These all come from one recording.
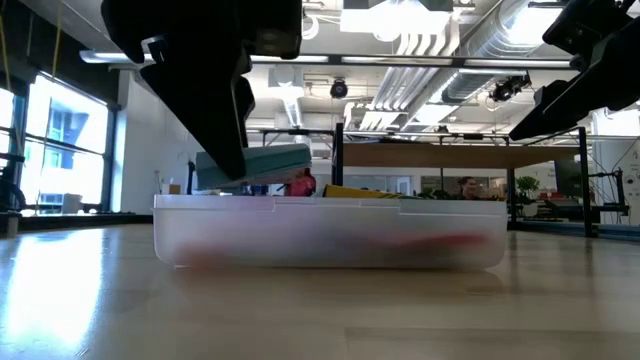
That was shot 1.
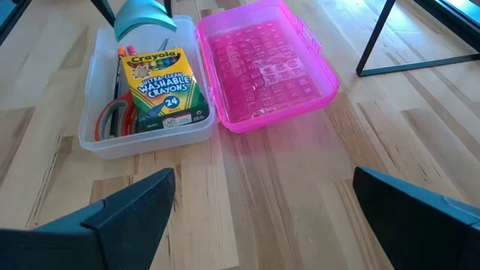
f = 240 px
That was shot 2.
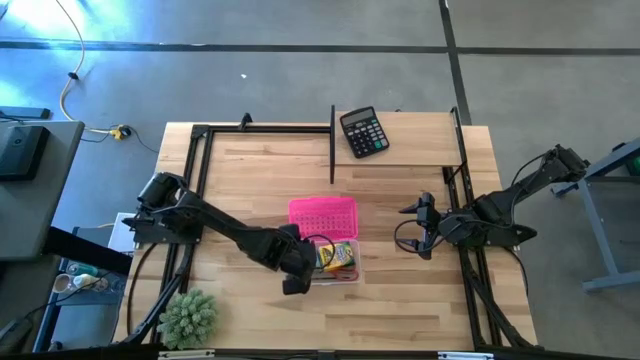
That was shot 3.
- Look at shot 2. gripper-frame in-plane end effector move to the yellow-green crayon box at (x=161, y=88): Left by 9.8 cm, up by 1.2 cm.
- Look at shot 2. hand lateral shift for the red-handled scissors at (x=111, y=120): Left by 16.2 cm.
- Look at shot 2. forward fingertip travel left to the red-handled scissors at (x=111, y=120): 16.8 cm.
